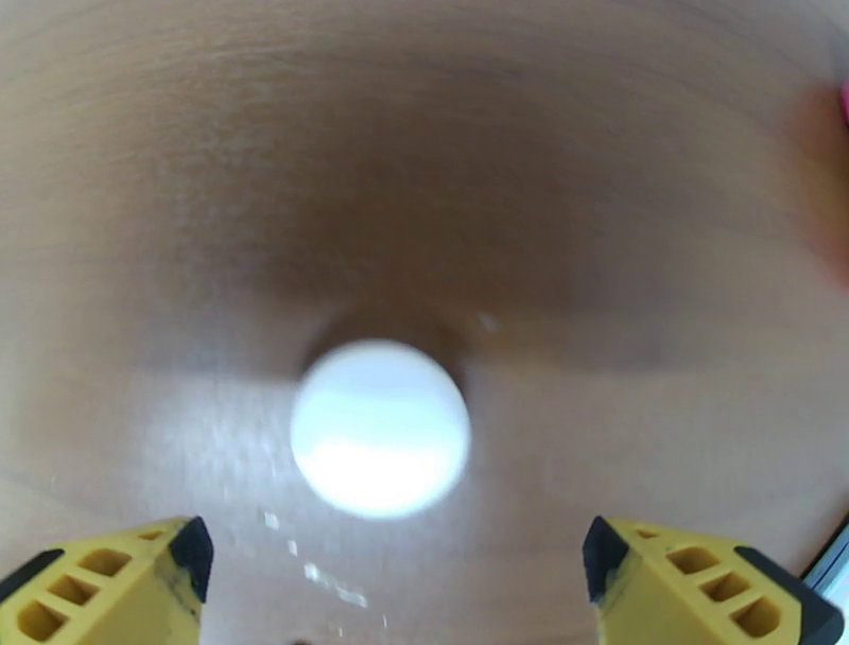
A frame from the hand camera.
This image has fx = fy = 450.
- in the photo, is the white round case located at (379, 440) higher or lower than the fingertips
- higher
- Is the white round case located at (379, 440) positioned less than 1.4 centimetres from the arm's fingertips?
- no
